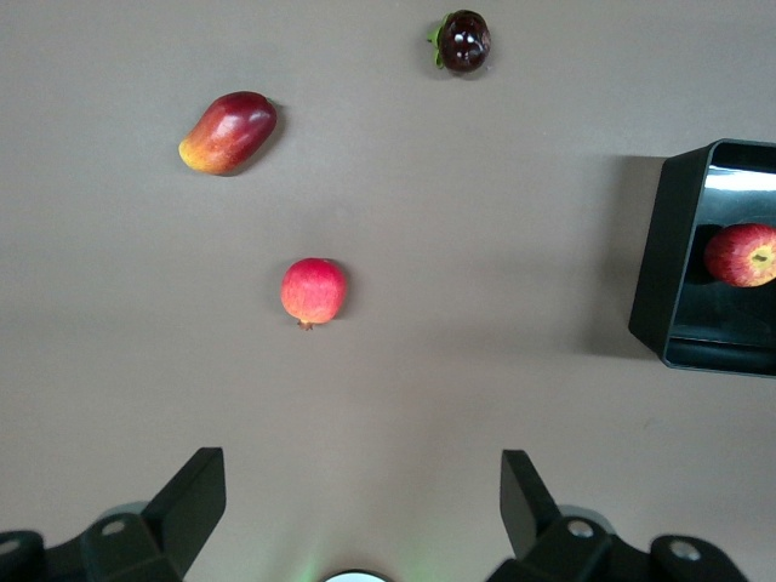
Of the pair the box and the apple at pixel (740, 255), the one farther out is the box.
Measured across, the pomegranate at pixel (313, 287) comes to 78 millimeters.
